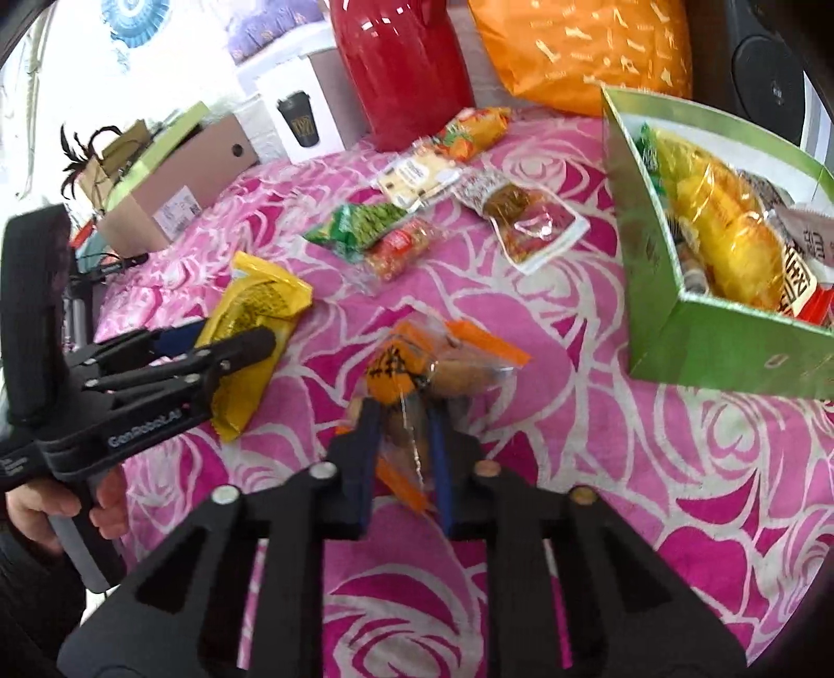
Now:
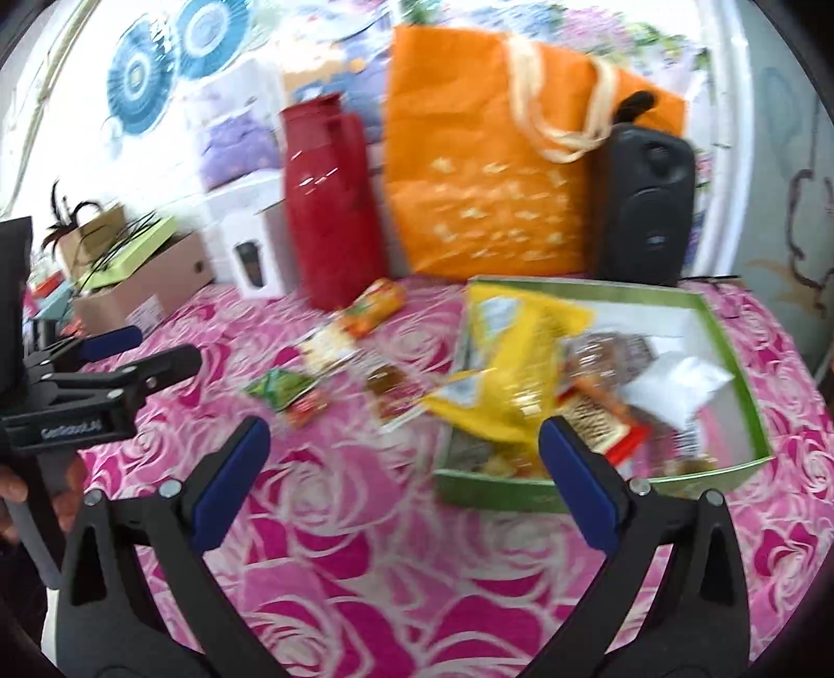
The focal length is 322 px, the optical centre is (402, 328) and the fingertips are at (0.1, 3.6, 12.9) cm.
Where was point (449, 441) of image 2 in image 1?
[675, 255]
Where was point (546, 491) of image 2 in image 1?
[793, 344]
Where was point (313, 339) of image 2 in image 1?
[395, 171]
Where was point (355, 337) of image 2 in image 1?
[454, 161]
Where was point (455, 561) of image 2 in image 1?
[658, 472]
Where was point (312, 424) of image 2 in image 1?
[409, 272]
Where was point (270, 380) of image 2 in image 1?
[341, 218]
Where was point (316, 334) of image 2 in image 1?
[398, 164]
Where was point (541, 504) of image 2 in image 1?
[764, 372]
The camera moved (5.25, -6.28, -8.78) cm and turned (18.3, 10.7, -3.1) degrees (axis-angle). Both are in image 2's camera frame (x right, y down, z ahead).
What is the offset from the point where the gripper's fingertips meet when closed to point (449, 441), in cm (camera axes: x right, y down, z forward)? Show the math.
In image 1: (675, 255)
Lens distortion: too large to triangulate
Depth by eye ≈ 19.1 cm
Right of the camera ≈ 2.9 cm
Down from the camera ≈ 7.1 cm
From the fingertips = (right, down, depth) − fingertips = (2.9, 7.1, 19.1) − (0.1, 3.6, 12.9) = (2.8, 3.5, 6.2) cm
Between the fingers? no
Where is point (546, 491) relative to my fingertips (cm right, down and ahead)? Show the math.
In image 1: (793, 344)
Lens distortion: too large to triangulate
Depth by eye ≈ 16.1 cm
Right of the camera ≈ 8.7 cm
Down from the camera ≈ 9.8 cm
From the fingertips = (right, down, depth) − fingertips = (8.7, 9.8, 16.1) − (0.1, 3.6, 12.9) = (8.6, 6.2, 3.2) cm
Between the fingers? no
